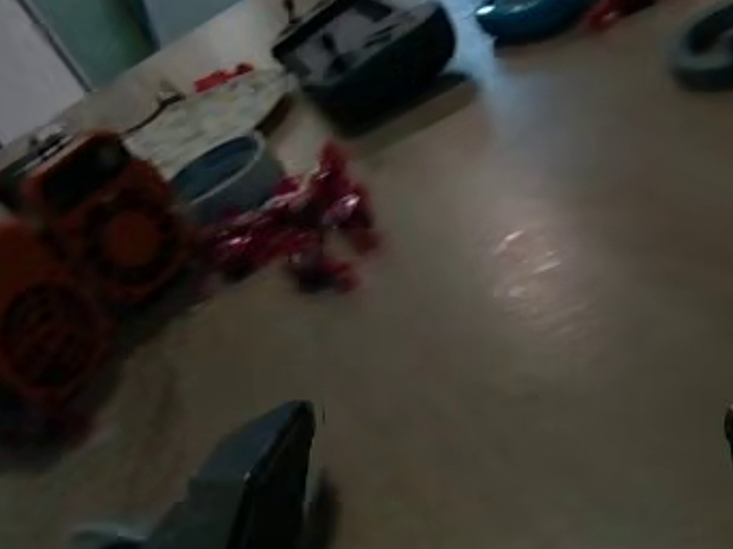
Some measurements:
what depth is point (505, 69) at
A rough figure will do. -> Roughly 50 centimeters from the viewpoint.
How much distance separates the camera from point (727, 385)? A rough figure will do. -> The camera is 23 centimeters from point (727, 385).
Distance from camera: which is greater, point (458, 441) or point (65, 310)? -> Point (65, 310) is the farther one.
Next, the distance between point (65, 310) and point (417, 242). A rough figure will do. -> It comes to 18 centimeters.
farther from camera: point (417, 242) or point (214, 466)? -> It would be point (417, 242).
